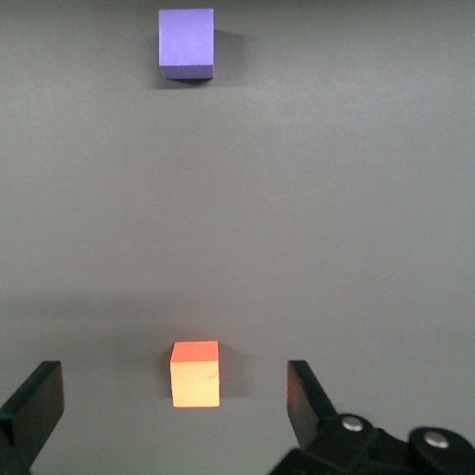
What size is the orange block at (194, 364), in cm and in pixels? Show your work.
Real size: about 8.3 cm
Edges: (193, 342), (196, 407)
Size in pixels = sqrt((196 - 193)^2 + (407 - 342)^2) = 65 px
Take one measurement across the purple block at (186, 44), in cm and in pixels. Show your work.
Real size: about 6.2 cm
Edges: (158, 44), (214, 44)
Size in pixels = 214 - 158 = 56 px
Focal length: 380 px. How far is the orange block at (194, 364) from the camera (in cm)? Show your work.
Distance from the camera = focal length * real size / size in pixels = 380 * 8.3 / 65 = 48.5 cm
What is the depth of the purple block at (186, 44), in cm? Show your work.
Distance from the camera = focal length * real size / size in pixels = 380 * 6.2 / 56 = 42.1 cm
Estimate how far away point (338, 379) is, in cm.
53.6
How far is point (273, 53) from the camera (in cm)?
47.7
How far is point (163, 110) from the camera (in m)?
0.494
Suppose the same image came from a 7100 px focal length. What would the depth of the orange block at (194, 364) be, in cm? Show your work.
Distance from the camera = focal length * real size / size in pixels = 7100 * 8.3 / 65 = 906.6 cm
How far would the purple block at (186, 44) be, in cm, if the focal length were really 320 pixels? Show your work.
Distance from the camera = focal length * real size / size in pixels = 320 * 6.2 / 56 = 35.4 cm
